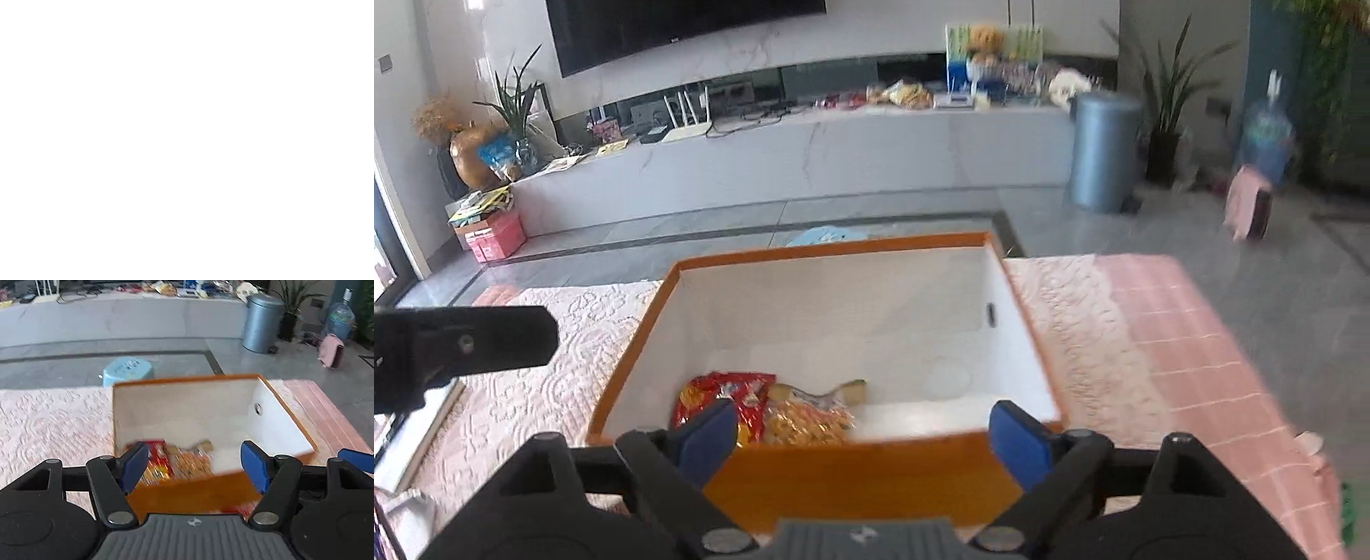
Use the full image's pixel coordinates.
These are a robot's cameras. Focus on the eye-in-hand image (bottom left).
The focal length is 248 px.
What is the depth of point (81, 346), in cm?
157.5
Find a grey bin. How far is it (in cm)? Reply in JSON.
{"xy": [261, 322], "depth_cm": 161.6}
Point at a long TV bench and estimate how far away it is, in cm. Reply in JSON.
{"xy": [94, 315], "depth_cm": 155.2}
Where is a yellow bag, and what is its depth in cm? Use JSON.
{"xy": [193, 460], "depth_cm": 41.2}
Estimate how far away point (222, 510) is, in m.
0.364
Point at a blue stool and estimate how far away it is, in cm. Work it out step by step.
Position in the image: (127, 369)
Edge pixels: (102, 374), (151, 365)
Size in pixels = sqrt((151 - 102)^2 + (374 - 365)^2) = 50 px
True size ≈ 23.8 cm
Depth = focal length * true size / size in pixels = 248 * 23.8 / 50 = 118.0 cm
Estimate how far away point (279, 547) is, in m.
0.051
